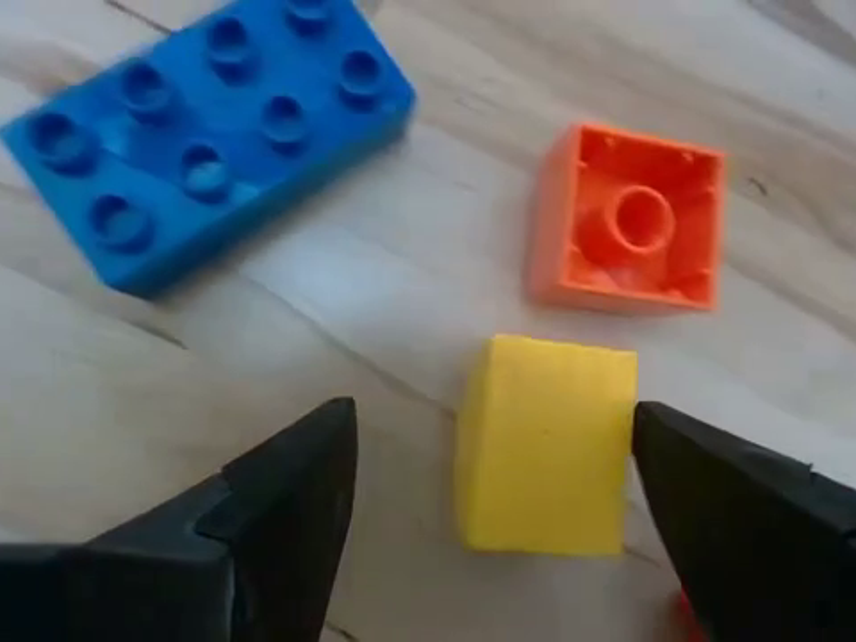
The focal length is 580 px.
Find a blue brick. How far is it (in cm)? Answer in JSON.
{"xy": [207, 132], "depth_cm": 10.0}
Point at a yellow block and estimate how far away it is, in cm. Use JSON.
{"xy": [546, 443], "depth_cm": 10.6}
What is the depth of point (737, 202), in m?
0.140
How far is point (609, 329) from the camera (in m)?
0.132
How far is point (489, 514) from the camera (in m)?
0.103
